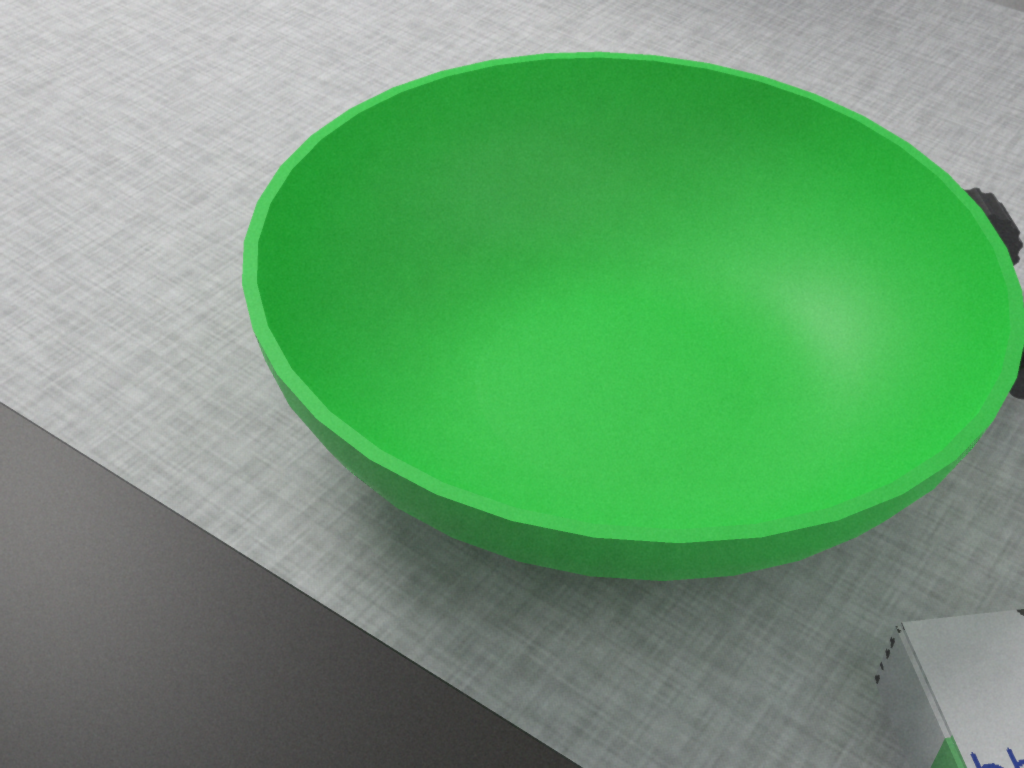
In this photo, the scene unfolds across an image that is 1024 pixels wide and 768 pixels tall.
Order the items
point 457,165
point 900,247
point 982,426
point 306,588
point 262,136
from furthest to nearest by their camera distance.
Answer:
point 262,136 → point 457,165 → point 900,247 → point 306,588 → point 982,426

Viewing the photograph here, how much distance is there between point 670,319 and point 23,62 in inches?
8.90

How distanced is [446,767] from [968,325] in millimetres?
158

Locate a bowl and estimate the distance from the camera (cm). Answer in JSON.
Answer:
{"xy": [631, 312], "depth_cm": 32.3}

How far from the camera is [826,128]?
32.2 centimetres

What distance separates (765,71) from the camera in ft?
1.374

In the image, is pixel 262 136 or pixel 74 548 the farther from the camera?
pixel 262 136

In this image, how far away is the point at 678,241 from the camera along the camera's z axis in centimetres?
33.6

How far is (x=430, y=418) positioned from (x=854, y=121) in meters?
0.127

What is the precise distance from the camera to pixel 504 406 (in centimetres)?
29.7

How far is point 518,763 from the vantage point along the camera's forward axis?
0.622 ft

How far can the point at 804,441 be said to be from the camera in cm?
29.1

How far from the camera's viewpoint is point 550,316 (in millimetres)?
320

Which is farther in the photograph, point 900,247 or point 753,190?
point 753,190

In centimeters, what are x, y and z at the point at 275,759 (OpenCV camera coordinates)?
(-3.4, 5.5, 18.9)

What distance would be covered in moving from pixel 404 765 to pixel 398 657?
0.019 metres

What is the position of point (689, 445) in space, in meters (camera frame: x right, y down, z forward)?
(0.040, 0.014, 0.290)

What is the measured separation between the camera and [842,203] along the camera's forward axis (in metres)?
0.322
